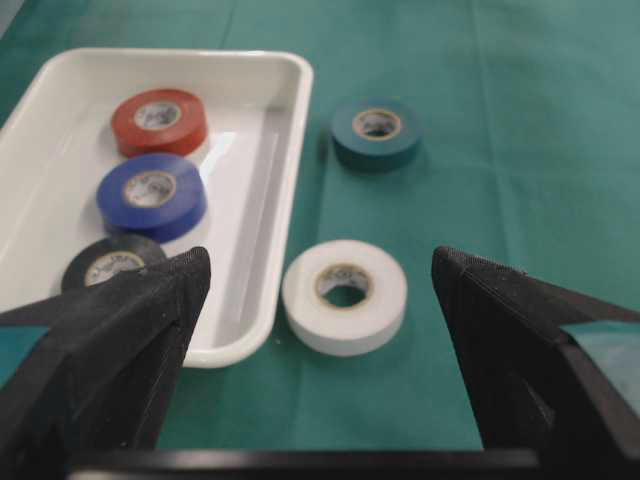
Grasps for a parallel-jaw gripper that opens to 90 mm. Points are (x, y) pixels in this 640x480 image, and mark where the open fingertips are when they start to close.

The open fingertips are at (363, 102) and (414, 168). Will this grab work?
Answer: Yes

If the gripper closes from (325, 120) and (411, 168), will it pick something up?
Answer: No

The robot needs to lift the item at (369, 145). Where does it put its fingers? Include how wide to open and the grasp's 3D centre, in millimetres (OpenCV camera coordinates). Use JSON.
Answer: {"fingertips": [[335, 167], [423, 121]], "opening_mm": 90, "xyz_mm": [54, -72, 500]}

